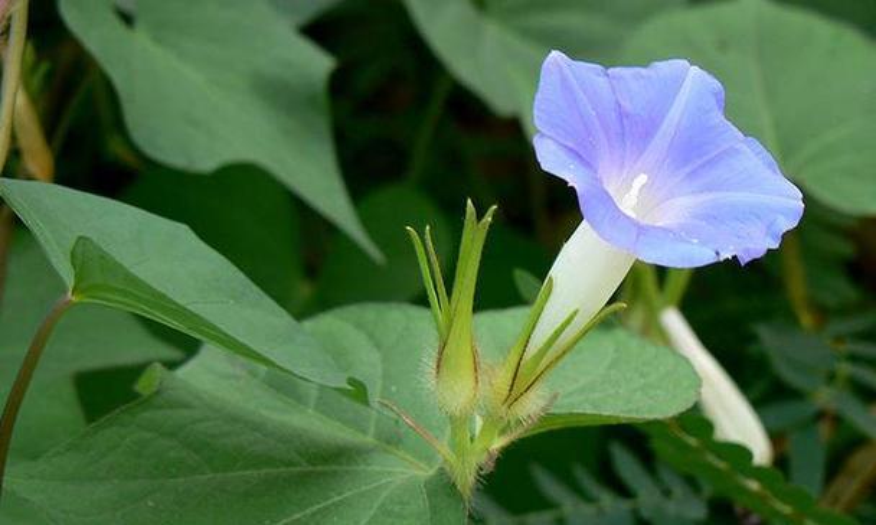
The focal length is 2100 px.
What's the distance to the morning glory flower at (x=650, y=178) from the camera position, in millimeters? 276 millimeters
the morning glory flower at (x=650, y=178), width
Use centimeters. 3.9 centimeters
